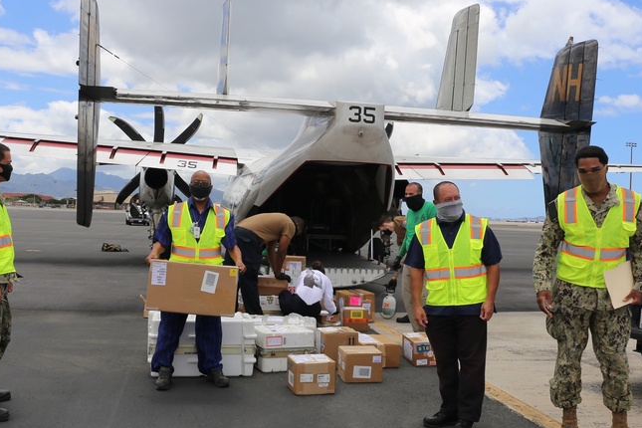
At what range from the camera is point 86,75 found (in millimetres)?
8560

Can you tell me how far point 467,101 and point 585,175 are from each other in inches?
242

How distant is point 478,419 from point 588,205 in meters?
1.70

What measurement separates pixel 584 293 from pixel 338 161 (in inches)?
227

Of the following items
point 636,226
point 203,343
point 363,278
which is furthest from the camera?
point 363,278

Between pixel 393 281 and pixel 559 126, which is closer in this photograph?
pixel 559 126

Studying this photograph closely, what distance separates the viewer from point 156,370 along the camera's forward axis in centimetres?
575

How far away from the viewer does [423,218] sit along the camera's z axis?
28.2 feet

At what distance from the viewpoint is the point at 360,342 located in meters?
6.73

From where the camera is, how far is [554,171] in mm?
9471

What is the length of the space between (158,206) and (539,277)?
14.4 meters

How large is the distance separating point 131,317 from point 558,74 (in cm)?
722

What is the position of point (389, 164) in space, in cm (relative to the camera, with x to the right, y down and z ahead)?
(109, -78, 1009)

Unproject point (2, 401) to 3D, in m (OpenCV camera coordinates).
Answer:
(-2.50, 1.48, 5.02)

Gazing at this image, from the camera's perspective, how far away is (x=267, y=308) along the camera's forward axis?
8843mm

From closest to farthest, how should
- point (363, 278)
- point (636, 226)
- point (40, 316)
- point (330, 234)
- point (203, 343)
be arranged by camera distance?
point (636, 226), point (203, 343), point (40, 316), point (363, 278), point (330, 234)

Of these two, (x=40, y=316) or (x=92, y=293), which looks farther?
(x=92, y=293)

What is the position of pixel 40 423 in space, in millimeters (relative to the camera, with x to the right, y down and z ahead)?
(-2036, 1522, 4625)

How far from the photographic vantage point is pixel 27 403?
507 cm

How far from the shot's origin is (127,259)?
18.5 meters

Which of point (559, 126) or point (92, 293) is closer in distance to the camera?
point (559, 126)

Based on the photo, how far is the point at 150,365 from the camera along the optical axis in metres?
5.93

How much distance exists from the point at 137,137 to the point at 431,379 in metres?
16.5
